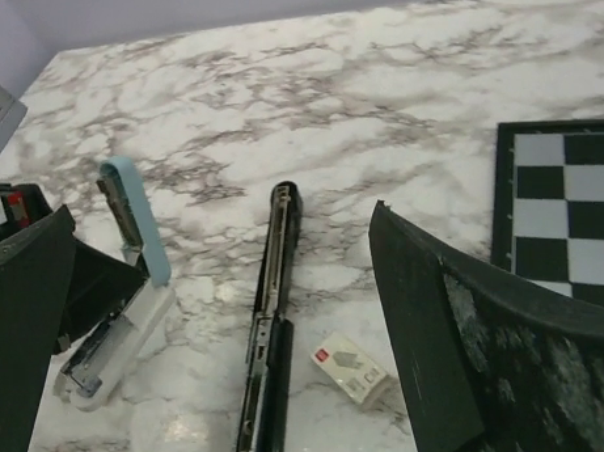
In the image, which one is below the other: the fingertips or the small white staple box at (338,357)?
the small white staple box at (338,357)
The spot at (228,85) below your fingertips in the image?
no
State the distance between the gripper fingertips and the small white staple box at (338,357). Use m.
0.284 m
